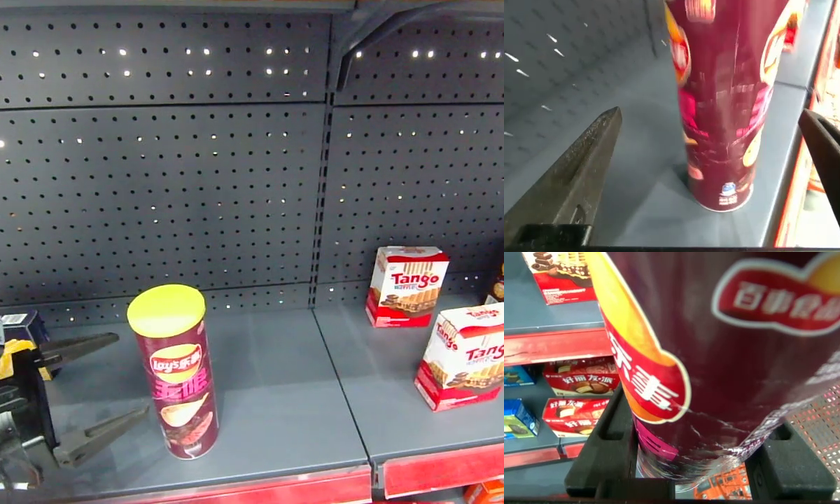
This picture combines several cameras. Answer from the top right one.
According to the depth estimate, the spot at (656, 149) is 0.27 metres from the camera.
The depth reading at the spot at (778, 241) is 0.19 metres.
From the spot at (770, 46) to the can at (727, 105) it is 0.04 metres.
